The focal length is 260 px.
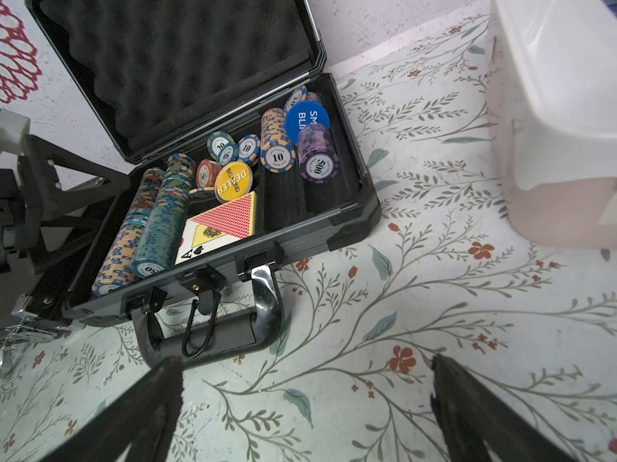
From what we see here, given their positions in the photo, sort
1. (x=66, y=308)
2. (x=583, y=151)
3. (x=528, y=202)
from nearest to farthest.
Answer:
(x=583, y=151) < (x=528, y=202) < (x=66, y=308)

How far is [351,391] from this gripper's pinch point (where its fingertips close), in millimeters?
92

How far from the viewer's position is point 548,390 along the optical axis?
0.135m

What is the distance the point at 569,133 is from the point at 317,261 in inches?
6.83

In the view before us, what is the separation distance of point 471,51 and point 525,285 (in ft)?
0.932

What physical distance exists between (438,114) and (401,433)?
0.882ft

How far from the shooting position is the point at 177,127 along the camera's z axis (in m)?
0.378

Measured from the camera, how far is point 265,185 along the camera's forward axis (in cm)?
28.8

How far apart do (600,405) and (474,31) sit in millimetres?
388

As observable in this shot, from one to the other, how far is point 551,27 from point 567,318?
0.162 metres

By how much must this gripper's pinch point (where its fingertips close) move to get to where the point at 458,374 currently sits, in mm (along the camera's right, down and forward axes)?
(48, -5, -11)

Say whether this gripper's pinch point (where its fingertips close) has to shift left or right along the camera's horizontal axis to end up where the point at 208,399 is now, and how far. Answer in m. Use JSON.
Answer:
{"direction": "left", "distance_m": 0.079}

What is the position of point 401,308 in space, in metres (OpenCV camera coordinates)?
(0.066, 0.051, 0.184)

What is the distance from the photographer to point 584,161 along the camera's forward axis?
0.370 ft

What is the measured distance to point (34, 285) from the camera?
0.282 m

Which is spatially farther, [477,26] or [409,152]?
[477,26]

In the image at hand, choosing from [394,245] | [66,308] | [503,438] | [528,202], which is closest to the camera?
[503,438]

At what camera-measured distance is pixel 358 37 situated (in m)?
0.402

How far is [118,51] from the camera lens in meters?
0.356

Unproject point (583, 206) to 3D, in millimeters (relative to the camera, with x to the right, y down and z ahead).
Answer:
(140, -12, 131)

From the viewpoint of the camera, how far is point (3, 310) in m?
0.284

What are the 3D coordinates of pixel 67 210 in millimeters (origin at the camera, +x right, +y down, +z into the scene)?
(-209, -16, 224)

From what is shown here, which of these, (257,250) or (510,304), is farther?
(257,250)

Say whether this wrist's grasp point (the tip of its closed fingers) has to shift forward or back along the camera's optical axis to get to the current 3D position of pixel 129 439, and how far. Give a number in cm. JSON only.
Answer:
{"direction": "back", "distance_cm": 2.6}

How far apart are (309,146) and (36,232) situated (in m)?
0.256

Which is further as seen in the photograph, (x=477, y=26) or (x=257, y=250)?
(x=477, y=26)

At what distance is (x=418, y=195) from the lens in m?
0.228
